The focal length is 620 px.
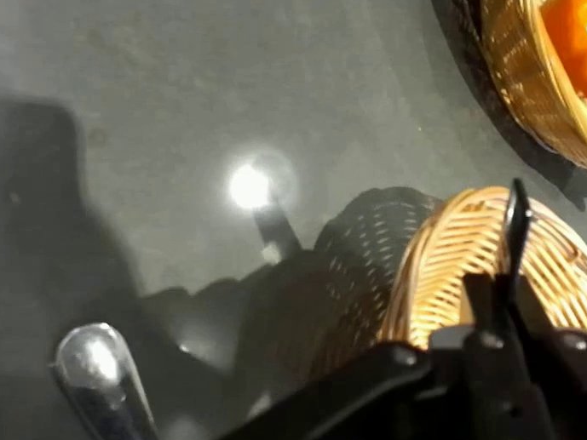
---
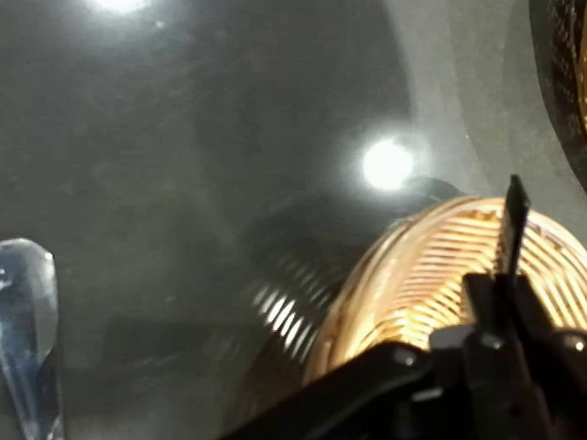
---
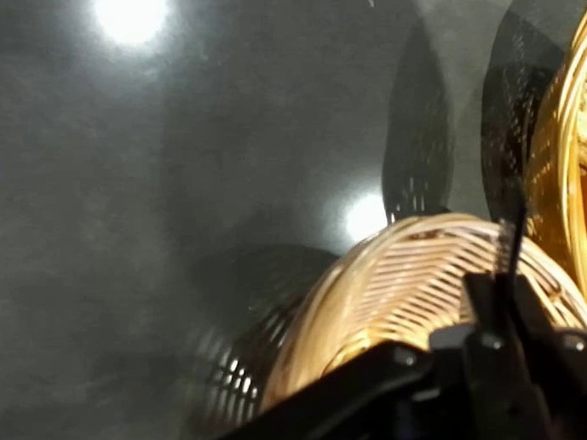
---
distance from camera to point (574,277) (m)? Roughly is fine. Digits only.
0.23
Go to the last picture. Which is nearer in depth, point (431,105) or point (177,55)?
point (177,55)
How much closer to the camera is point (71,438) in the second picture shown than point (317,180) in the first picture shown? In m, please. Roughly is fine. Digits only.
0.06
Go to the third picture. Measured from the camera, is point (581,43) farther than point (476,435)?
Yep.
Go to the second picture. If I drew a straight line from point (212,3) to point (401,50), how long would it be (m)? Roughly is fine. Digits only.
0.08
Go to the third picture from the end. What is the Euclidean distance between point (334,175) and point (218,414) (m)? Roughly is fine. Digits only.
0.11
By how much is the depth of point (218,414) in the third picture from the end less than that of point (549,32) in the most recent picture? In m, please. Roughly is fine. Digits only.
0.12
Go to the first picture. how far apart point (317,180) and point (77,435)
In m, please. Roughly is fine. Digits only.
0.13
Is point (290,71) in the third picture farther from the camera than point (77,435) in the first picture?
Yep.
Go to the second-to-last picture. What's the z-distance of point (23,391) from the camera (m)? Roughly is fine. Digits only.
0.20
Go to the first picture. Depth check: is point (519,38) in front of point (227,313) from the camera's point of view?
Nope.
